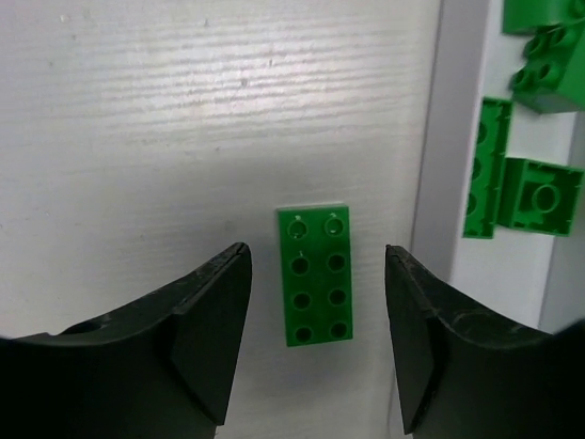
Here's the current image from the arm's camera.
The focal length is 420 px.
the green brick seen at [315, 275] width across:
3.0cm
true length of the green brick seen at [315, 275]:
6.3cm
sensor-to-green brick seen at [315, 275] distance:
18.3cm
